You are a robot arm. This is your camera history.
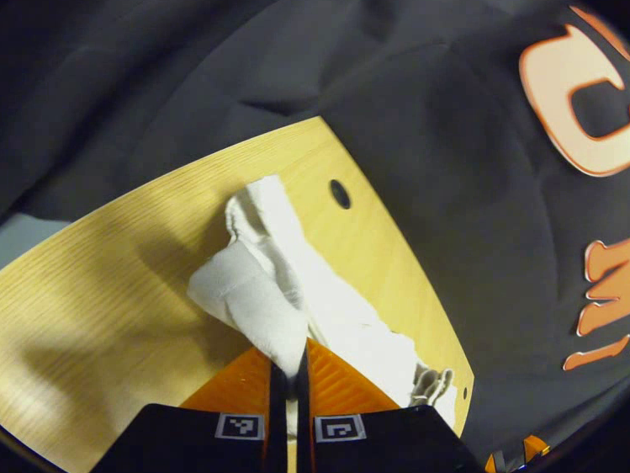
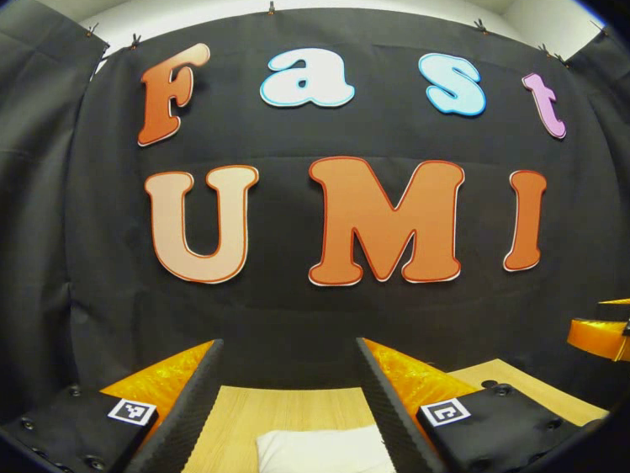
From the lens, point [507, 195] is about 54 cm away.
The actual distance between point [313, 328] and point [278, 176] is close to 41 cm.
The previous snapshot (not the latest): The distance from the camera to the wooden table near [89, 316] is 12 cm.
